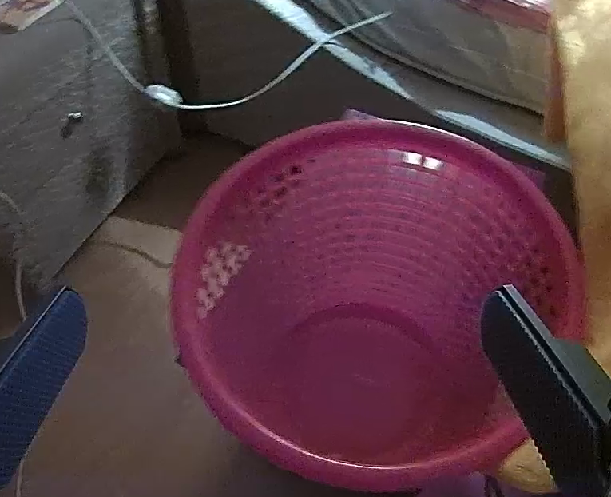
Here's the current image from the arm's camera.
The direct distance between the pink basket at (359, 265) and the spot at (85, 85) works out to 565 millimetres.
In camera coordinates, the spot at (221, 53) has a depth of 804 millimetres.
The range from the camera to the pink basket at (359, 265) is 375 millimetres.
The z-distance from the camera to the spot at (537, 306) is 253 millimetres.
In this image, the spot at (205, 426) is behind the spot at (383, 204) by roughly 399 millimetres.
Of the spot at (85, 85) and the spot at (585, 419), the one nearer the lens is the spot at (585, 419).
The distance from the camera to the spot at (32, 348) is 85 millimetres.
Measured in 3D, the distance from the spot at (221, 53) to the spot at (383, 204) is 603 millimetres.
